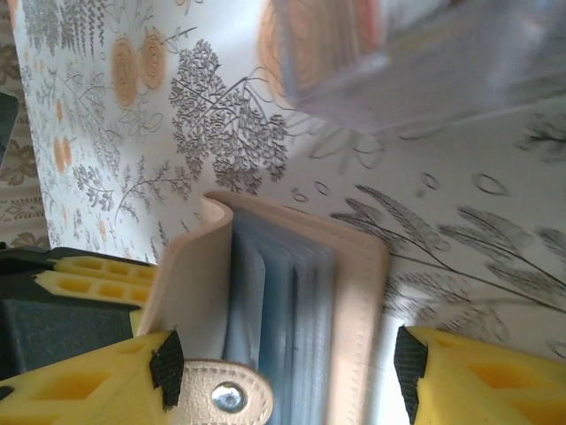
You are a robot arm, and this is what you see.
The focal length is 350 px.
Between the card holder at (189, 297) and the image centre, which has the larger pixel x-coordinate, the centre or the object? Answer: the centre
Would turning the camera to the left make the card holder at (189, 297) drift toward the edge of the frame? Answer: no
